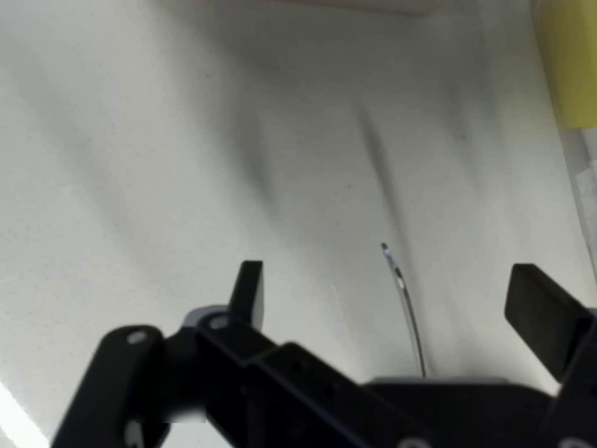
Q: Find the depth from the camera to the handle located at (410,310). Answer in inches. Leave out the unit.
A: 8.8
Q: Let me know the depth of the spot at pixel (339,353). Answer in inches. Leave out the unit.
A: 8.5
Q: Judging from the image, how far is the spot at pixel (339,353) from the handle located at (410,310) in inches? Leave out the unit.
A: 1.6
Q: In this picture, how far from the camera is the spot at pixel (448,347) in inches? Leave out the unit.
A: 9.1
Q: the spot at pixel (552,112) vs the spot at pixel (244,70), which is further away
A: spot at pixel (552,112)
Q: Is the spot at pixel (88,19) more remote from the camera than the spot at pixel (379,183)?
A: No.
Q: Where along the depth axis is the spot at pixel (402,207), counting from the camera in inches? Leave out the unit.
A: 8.5
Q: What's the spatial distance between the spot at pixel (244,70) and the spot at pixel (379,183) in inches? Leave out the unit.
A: 3.1
